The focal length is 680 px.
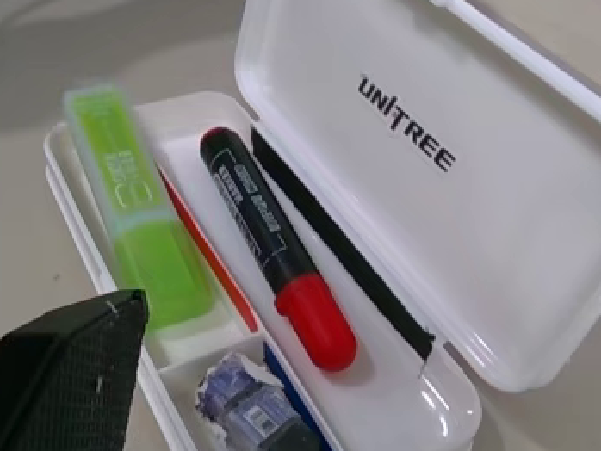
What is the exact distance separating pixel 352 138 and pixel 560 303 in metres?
0.11

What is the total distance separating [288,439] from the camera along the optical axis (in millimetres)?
190

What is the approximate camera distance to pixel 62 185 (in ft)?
0.90

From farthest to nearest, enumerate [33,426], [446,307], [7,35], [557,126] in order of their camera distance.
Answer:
[7,35]
[446,307]
[557,126]
[33,426]

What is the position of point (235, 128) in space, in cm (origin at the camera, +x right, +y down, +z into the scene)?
(-3.1, -4.6, 32.6)

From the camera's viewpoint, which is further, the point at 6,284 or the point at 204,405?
the point at 6,284

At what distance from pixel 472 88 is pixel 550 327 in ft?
0.27

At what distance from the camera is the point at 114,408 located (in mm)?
87

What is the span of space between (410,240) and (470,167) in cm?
3.9

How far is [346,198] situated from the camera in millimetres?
278

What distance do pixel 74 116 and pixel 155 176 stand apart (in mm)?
47

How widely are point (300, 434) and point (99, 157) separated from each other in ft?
0.46

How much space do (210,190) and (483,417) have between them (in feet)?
0.48

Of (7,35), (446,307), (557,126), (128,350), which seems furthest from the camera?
(7,35)

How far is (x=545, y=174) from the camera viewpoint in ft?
0.66

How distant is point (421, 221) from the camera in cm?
24.5

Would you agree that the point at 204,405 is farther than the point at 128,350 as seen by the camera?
Yes

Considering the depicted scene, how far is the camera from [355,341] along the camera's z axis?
0.22 metres

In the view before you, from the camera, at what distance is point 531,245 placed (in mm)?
206

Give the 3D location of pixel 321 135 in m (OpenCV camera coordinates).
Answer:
(0.009, -0.038, 0.289)

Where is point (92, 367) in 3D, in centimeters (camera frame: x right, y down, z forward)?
(-2.5, 1.7, 8.0)

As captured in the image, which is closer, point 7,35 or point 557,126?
point 557,126

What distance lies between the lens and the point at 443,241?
0.778 ft
